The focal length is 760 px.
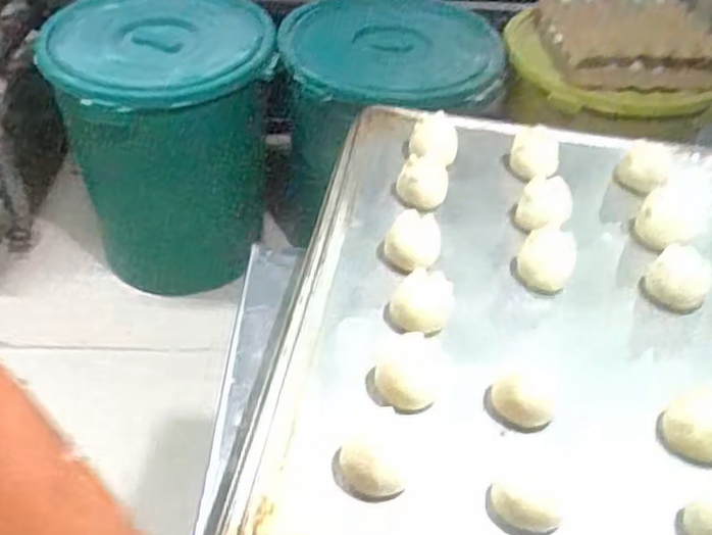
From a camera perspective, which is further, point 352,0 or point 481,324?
point 352,0

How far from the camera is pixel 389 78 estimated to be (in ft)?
4.640

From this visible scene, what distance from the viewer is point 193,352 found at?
148.9 centimetres

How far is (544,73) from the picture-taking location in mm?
1417

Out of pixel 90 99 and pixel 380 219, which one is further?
pixel 90 99

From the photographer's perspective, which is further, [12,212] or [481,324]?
[12,212]

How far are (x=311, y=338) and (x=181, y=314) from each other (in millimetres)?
1124

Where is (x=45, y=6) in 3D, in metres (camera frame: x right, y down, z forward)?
(-0.672, -0.564, 1.645)

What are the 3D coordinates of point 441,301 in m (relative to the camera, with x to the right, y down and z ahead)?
(0.057, 0.023, 0.512)

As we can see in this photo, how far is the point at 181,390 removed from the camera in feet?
4.850

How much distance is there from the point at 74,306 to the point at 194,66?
0.564 metres

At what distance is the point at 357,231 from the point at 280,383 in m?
0.149

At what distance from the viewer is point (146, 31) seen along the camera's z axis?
4.854 ft

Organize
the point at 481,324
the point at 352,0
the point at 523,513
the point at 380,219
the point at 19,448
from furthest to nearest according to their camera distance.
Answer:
the point at 352,0, the point at 380,219, the point at 481,324, the point at 523,513, the point at 19,448

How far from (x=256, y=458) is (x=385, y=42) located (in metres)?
1.164

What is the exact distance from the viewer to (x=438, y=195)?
0.600 meters

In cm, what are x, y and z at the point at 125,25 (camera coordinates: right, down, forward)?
(-45.0, -47.4, 148.7)

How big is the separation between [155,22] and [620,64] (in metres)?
0.870

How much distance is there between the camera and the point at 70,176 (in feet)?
5.749

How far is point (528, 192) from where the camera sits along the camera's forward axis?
1.924 feet

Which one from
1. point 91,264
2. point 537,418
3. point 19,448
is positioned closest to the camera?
point 19,448

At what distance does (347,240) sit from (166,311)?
1.098m

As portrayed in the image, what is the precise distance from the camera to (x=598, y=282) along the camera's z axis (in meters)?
0.559
